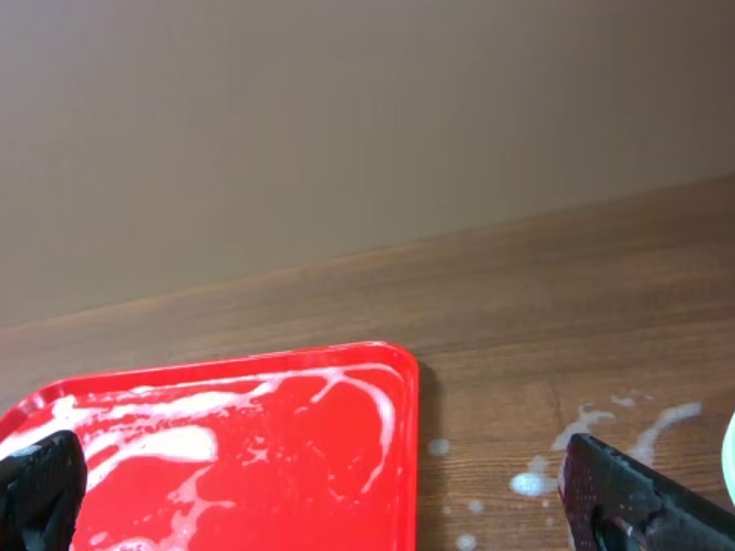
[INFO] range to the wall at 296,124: 56.7 centimeters
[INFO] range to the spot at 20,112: 56.2 centimeters
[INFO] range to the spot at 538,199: 60.4 centimeters
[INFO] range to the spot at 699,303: 40.4 centimeters
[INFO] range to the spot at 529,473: 30.1 centimeters
